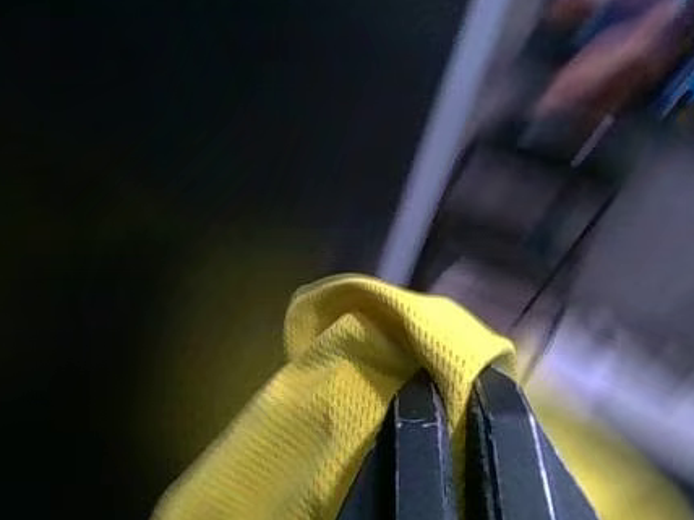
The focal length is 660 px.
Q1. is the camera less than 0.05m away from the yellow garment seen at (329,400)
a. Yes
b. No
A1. b

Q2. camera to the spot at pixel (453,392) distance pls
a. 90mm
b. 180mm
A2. a

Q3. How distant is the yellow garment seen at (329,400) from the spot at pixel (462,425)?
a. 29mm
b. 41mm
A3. a

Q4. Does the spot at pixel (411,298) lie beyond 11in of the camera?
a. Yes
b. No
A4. b

